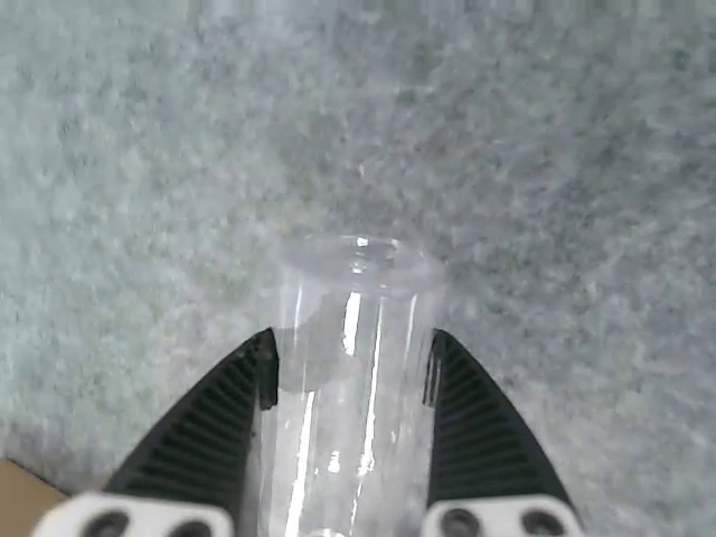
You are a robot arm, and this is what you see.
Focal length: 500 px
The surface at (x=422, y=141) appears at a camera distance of 148 mm.
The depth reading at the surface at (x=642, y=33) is 122 mm.
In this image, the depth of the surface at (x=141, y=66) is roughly 180 mm.
